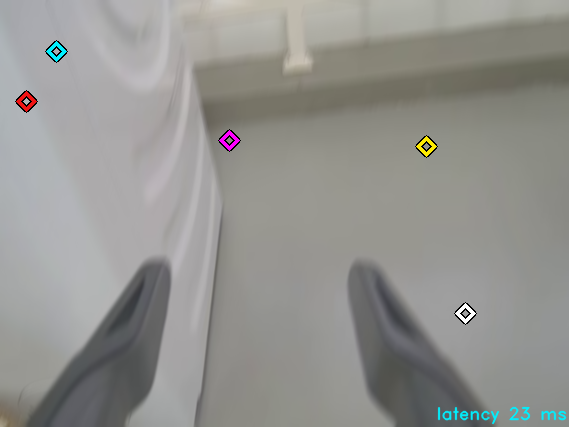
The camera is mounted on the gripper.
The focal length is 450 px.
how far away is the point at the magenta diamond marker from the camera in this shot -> Roughly 105.4cm.
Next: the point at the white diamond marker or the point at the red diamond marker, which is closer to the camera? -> The point at the red diamond marker.
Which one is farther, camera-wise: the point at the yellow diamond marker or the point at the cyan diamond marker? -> The point at the yellow diamond marker.
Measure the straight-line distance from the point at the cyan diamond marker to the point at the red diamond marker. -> Roughly 4.3cm.
